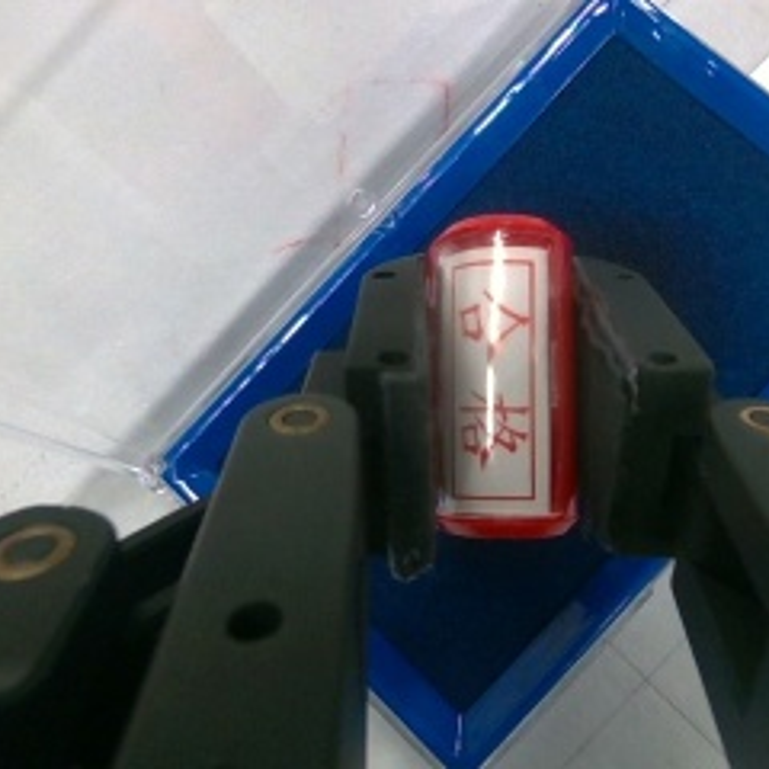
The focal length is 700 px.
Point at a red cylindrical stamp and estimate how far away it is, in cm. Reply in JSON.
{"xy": [498, 264], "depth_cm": 10.3}
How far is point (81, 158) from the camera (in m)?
0.16
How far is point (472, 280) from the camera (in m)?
0.10
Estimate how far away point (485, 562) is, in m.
0.13
